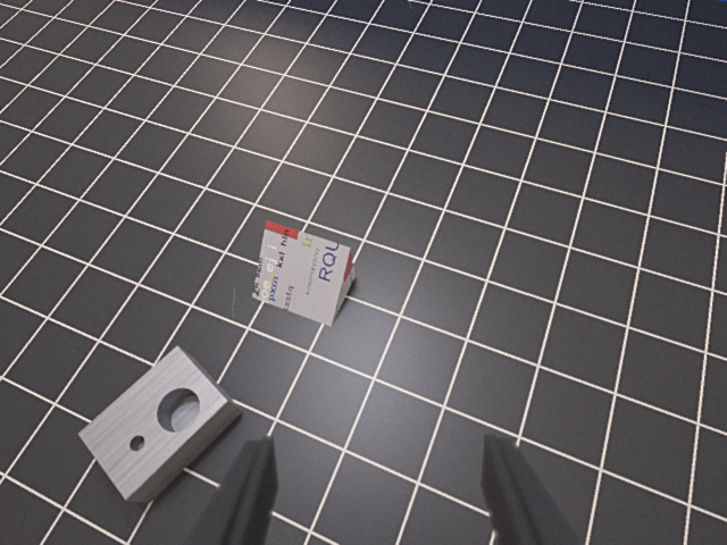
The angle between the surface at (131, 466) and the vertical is 90 degrees.
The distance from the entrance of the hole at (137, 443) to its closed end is 1.1 cm.
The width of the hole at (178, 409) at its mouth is 2.5 cm.
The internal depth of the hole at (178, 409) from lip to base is 2.0 cm.
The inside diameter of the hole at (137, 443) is 0.9 cm.
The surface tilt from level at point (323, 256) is 43 degrees.
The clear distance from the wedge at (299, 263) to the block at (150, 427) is 5.7 cm.
